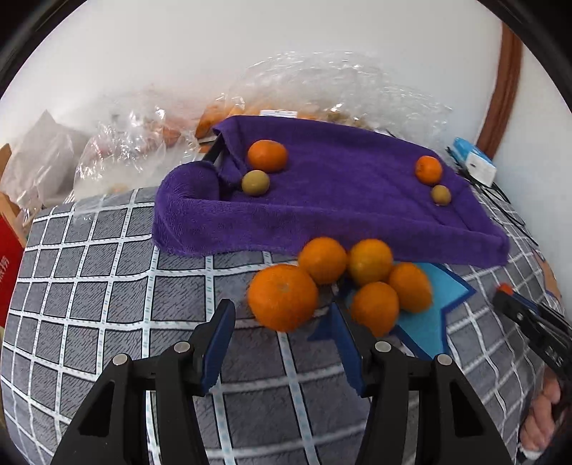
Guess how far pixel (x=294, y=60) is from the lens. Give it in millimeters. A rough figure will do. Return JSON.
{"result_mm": 251}
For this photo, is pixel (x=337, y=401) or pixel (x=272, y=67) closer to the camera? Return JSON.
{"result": "pixel (x=337, y=401)"}
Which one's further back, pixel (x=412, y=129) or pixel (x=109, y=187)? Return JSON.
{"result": "pixel (x=412, y=129)"}
